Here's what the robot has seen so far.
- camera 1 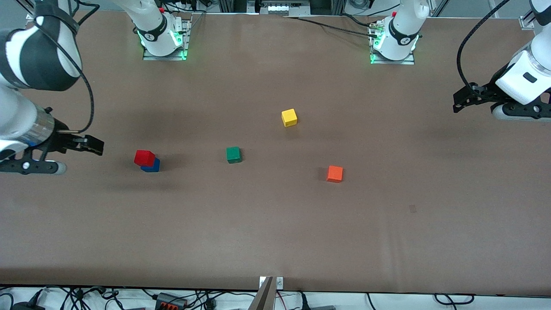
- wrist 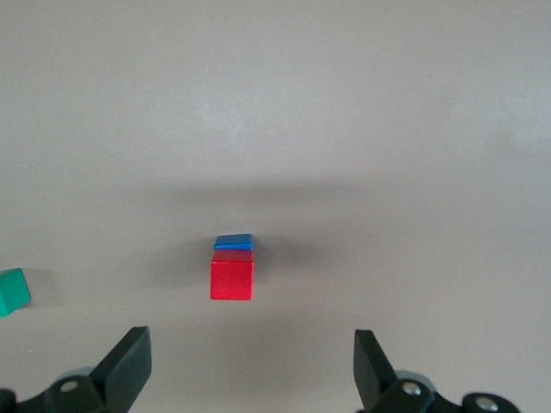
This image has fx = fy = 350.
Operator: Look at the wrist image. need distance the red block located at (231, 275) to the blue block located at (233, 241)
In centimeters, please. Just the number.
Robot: 6.8
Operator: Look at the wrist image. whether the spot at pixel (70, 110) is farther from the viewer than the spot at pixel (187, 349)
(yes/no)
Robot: no
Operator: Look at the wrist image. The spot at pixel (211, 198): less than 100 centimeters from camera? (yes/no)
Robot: yes
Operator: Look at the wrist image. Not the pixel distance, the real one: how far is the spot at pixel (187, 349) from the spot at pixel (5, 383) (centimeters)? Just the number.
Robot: 26.7
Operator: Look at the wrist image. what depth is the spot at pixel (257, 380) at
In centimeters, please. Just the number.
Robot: 53.5
